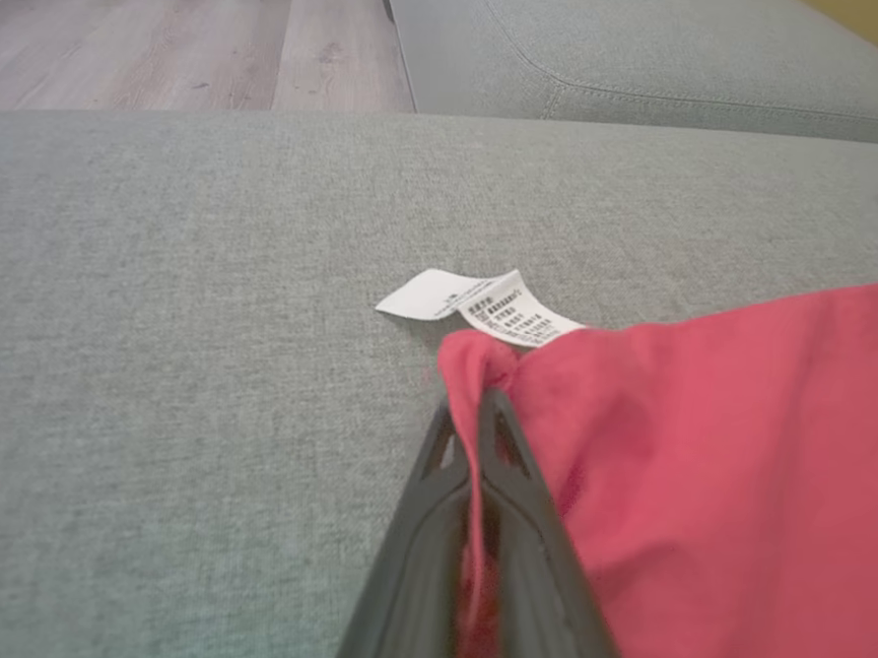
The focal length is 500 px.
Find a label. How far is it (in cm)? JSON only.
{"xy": [496, 303], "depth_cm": 14.1}
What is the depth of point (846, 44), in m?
0.557
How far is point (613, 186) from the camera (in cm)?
20.6
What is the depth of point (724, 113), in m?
0.442
